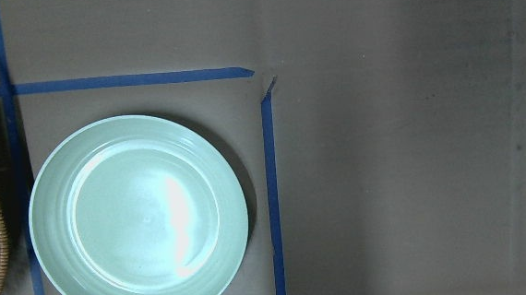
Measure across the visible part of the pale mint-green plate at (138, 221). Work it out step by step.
Actual span ≈ 19.8 cm
Opposite edges: (43, 269), (232, 171)
Span in the image = √((232 - 43)² + (269 - 171)²) = 213 px
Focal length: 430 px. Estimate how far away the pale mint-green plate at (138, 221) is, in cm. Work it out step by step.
Depth = focal length · actual span / span in the image = 430 · 19.8 / 213 = 40.0 cm
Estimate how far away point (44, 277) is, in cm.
42.8
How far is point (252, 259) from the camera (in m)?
0.43
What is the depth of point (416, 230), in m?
0.44
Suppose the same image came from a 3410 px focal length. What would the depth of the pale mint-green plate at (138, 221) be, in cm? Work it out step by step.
Depth = focal length · actual span / span in the image = 3410 · 19.8 / 213 = 317.0 cm
